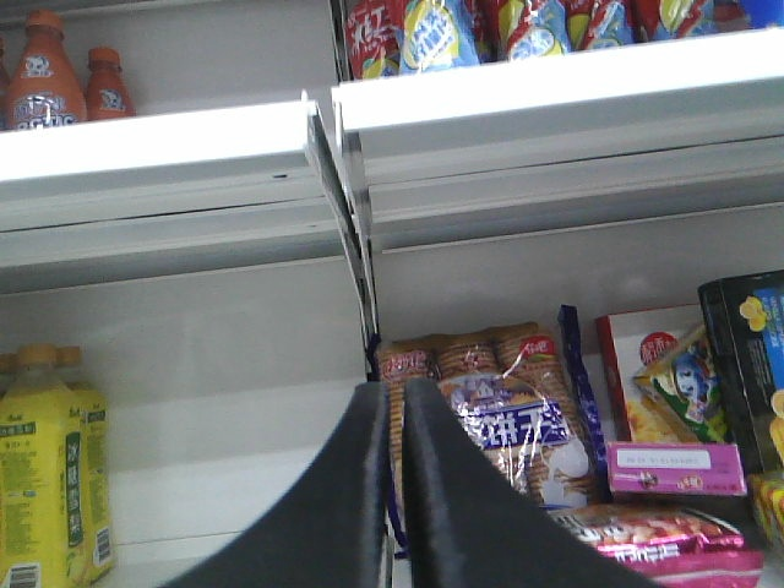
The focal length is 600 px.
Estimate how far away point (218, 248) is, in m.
0.531
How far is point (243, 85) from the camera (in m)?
0.664
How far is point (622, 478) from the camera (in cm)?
43.2
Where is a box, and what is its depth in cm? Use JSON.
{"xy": [659, 468], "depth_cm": 42.6}
